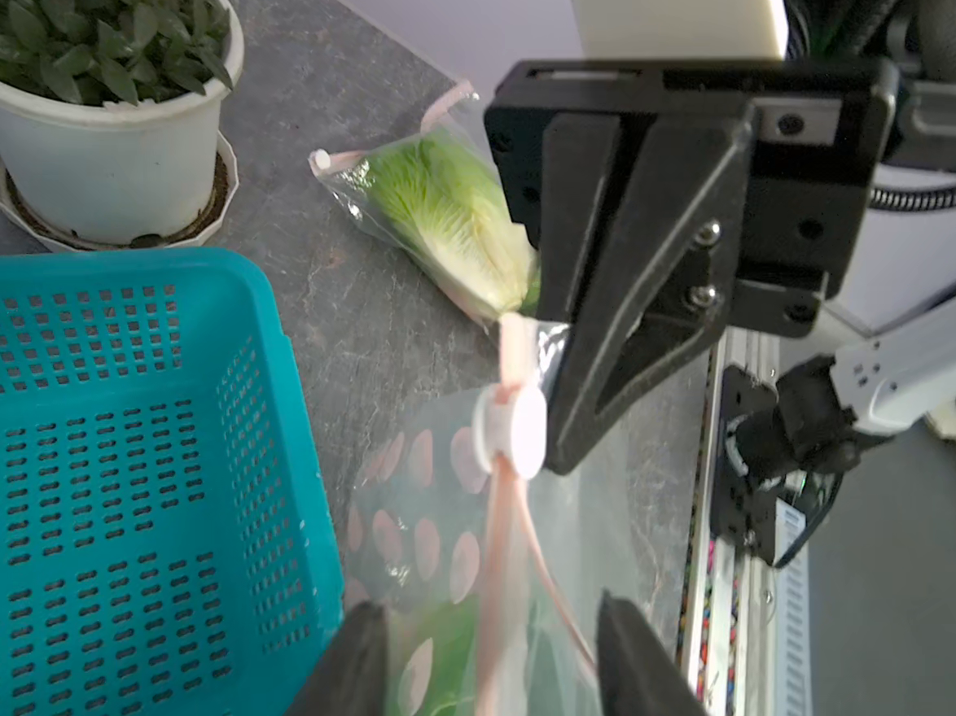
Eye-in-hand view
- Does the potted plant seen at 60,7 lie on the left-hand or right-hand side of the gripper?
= left
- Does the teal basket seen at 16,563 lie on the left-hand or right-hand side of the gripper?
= left
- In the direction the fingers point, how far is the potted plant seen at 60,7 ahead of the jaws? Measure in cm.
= 26.7
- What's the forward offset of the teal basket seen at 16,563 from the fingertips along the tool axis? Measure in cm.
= 15.8
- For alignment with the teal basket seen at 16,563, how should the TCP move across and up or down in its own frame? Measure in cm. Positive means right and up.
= -26.5, -16.6
